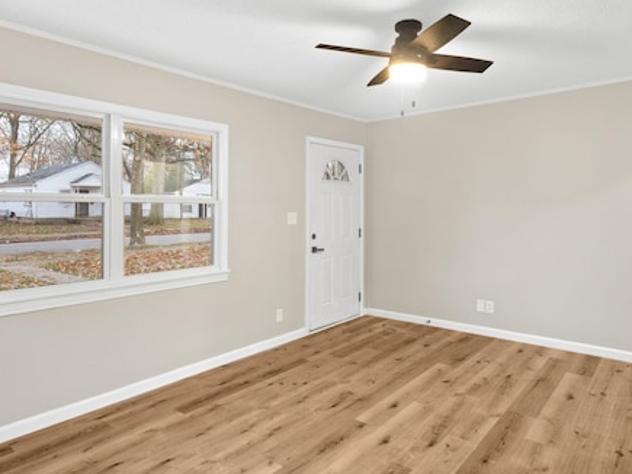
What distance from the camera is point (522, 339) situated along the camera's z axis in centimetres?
429

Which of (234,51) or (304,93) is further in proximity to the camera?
(304,93)

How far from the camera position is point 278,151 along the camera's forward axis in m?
4.35

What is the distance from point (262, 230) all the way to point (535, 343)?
9.65ft

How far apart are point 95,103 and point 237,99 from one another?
49.6 inches

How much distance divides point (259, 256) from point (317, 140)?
1.47 meters

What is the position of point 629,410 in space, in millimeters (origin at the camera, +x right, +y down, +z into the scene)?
(2148, 1179, 2872)

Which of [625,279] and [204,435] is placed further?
[625,279]

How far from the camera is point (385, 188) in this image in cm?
529

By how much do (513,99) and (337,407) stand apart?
3383 mm

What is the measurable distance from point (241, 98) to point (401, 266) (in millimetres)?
2702

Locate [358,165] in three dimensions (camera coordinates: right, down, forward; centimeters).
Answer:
(54, -92, 533)

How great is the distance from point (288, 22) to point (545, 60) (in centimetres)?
202

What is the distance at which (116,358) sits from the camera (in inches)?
130

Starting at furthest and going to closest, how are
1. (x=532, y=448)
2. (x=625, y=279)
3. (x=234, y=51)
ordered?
1. (x=625, y=279)
2. (x=234, y=51)
3. (x=532, y=448)

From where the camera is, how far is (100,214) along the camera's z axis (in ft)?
10.6

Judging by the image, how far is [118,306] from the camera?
3289 millimetres

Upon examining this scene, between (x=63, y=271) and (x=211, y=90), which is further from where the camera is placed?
(x=211, y=90)

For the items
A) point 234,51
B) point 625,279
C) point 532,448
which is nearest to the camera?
point 532,448

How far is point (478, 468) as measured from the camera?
2333 mm

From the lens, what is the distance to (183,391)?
11.3ft

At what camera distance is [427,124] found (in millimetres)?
4849

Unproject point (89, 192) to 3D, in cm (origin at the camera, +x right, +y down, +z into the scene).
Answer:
(-161, -33, 315)
